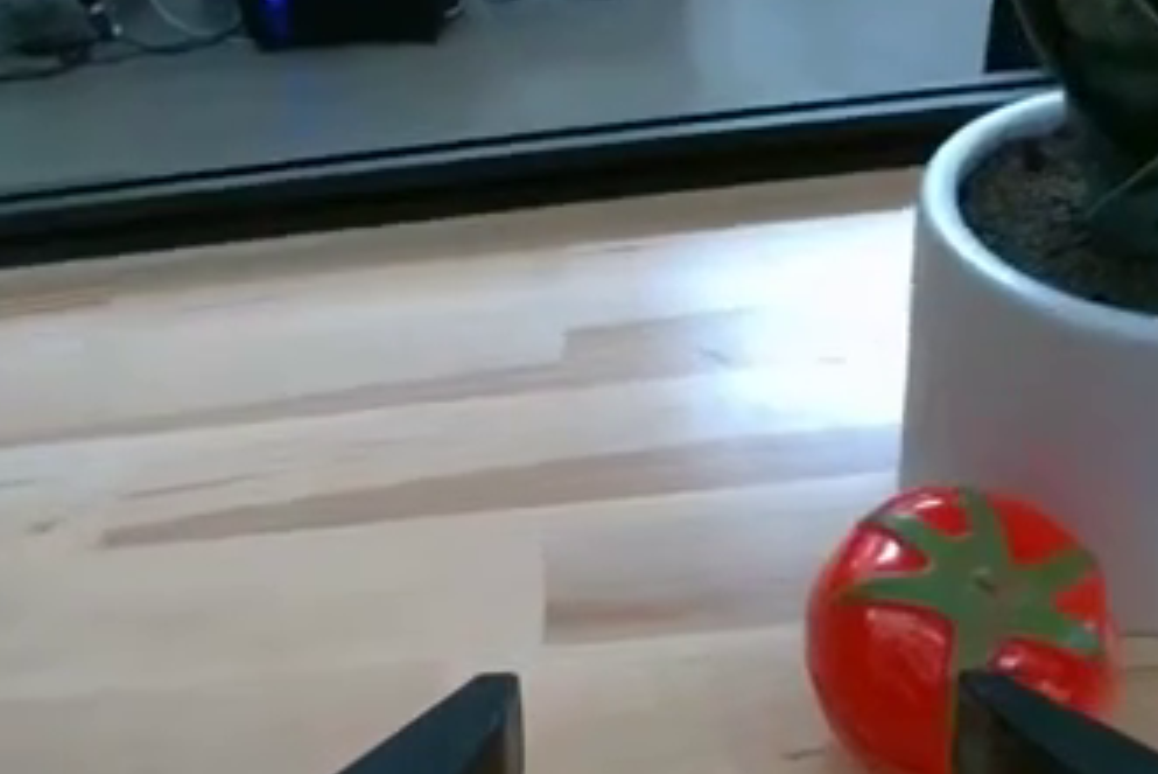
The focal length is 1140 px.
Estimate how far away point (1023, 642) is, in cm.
18.1
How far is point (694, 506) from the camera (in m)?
0.27
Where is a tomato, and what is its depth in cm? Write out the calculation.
Pixel: (953, 632)
Edge pixels: (817, 696), (1088, 557)
Apparent size = √((1088 - 817)² + (696 - 557)²) = 305 px
Actual size ≈ 5.2 cm
Depth = focal length · actual size / apparent size = 1140 · 5.2 / 305 = 19.4 cm
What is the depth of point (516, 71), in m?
2.46
